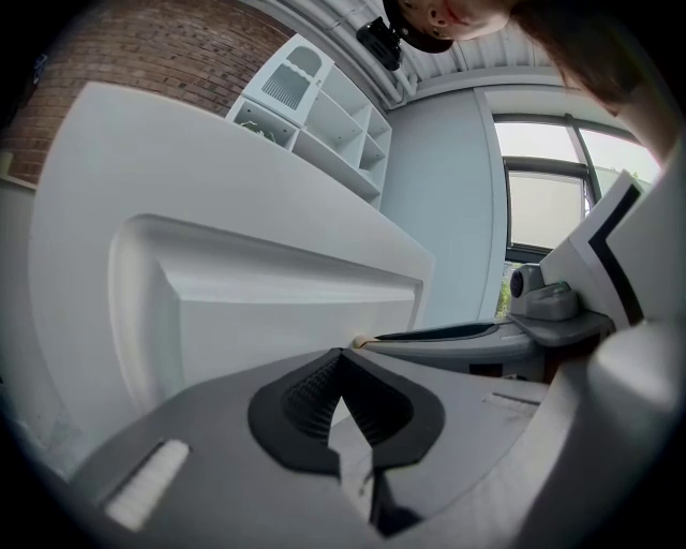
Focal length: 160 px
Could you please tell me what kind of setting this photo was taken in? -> Indoors, in a room with cabinets
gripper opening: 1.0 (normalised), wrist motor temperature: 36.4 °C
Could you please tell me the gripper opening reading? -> 1.0 (normalised)
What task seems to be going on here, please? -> The gripper seems to be opening or closing a white panelled door or drawer.
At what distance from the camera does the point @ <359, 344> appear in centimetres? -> Approximately 10.9 centimetres.
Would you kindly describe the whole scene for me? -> This is a wide fisheye view from a gripper, with its black jaws near the bottom and a large white panel with a recessed centre close in front. Behind it are a brick wall, white shelving with an arched door, a pale wall and a window. Part of a person wearing a dark cap shows at the top right.
